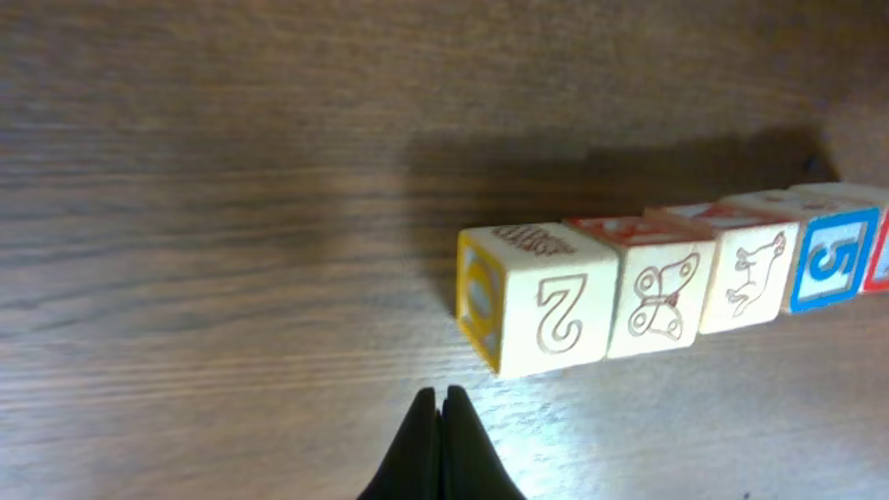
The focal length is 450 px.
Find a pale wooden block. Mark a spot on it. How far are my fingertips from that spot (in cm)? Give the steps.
Where the fingertips would meet: at (442, 410), depth ~ 9.5 cm
Pale wooden block: at (535, 271), depth ~ 10.1 cm
Ahead = object depth - fingertip depth = 10.1 - 9.5 = 0.6 cm
Right of the fingertips ~ 2.1 cm
Down from the fingertips ~ -2.9 cm
Distance = sqrt(ahead**2 + right**2 + down**2) = sqrt(0.6**2 + 2.1**2 + (-2.9)**2) = 3.6 cm
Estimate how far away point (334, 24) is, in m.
0.101
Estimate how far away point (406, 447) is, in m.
0.068
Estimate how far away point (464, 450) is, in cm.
6.6
